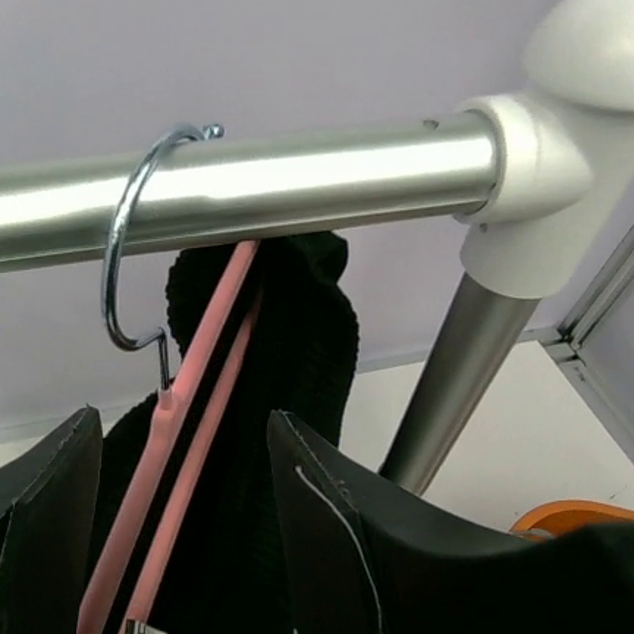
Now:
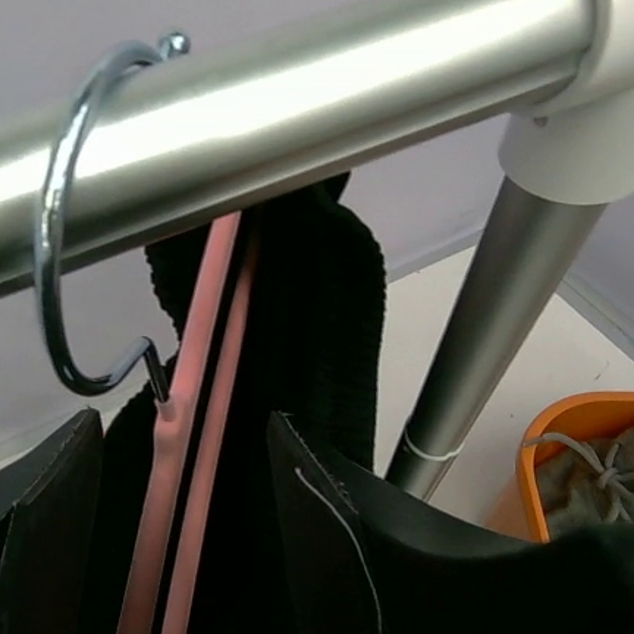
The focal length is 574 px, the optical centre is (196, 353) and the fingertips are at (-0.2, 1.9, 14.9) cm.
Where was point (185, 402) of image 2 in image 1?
[180, 400]
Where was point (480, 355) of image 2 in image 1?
[440, 413]
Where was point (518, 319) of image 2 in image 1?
[469, 385]
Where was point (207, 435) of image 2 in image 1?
[199, 437]
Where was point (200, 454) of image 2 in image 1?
[190, 451]
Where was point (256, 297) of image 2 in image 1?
[255, 336]
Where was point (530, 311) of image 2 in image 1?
[477, 381]
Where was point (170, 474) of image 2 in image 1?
[159, 455]
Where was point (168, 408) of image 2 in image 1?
[166, 398]
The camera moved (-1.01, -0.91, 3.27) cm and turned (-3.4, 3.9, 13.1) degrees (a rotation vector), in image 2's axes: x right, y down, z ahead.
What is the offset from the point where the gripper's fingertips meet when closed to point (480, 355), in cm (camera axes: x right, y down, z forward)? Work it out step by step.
Same point in image 1: (440, 413)
Lens distortion: small
Corrected for the turn = (440, 413) rotated by (3.4, -3.9, -13.1) degrees = (398, 327)
Parallax in x = 398 − 480 = -82 px
Pixels from centre = 398 − 196 = 202 px
Depth = (focal length × move right − pixels from centre × move ahead) ÷ parallax = (574 × (-1.01) − 202 × 3.27) ÷ (-82) = (-579.74 − 660.54) ÷ (-82) = -1240.28 ÷ (-82) = 15.1 cm
Right of the camera = (x − centre x) × depth ÷ focal length = (480 − 196) × 15.1 ÷ 574 = 7.5 cm
Down from the camera = (y − centre y) × depth ÷ focal length = (355 − 353) × 15.1 ÷ 574 = 0.1 cm
Offset = (right, down, depth) − fingertips = (7.5, 0.1, 15.1) − (-0.2, 1.9, 14.9) = (7.7, -1.8, 0.2) cm
Is that point where the fingertips would close? no
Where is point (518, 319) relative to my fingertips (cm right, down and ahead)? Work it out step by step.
Same point in image 1: (469, 385)
Lens distortion: small
Corrected for the turn = (469, 385) rotated by (3.4, -3.9, -13.1) degrees = (420, 294)
Parallax in x = 420 − 518 = -98 px
Pixels from centre = 420 − 196 = 224 px
Depth = (focal length × move right − pixels from centre × move ahead) ÷ parallax = (574 × (-1.01) − 224 × 3.27) ÷ (-98) = (-579.74 − 732.48) ÷ (-98) = -1312.22 ÷ (-98) = 13.4 cm
Right of the camera = (x − centre x) × depth ÷ focal length = (518 − 196) × 13.4 ÷ 574 = 7.5 cm
Down from the camera = (y − centre y) × depth ÷ focal length = (319 − 353) × 13.4 ÷ 574 = -0.8 cm
Offset = (right, down, depth) − fingertips = (7.5, -0.8, 13.4) − (-0.2, 1.9, 14.9) = (7.7, -2.7, -1.5) cm
Is that point where the fingertips would close? no
